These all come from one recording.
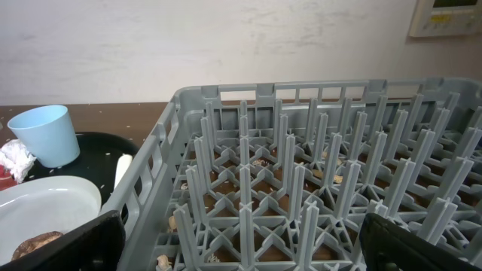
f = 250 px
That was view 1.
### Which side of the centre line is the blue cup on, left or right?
Left

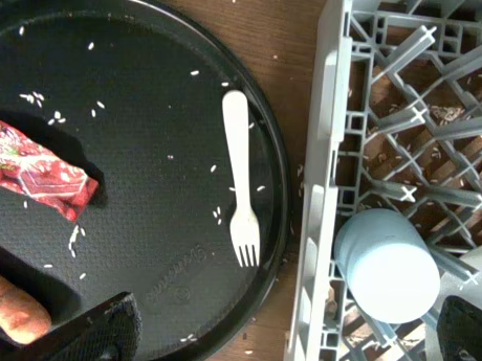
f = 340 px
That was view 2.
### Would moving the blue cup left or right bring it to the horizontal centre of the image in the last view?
Left

